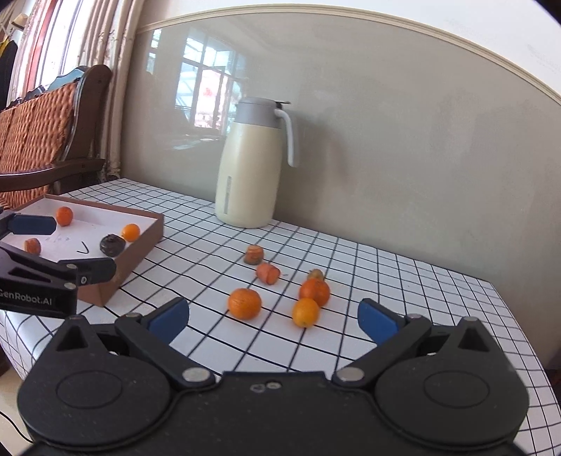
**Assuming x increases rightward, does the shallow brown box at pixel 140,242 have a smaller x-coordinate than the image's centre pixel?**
Yes.

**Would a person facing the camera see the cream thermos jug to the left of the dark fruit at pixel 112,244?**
Yes.

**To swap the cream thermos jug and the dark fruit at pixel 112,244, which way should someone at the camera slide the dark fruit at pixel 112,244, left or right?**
Right.

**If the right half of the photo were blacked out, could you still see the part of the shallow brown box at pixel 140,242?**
Yes.

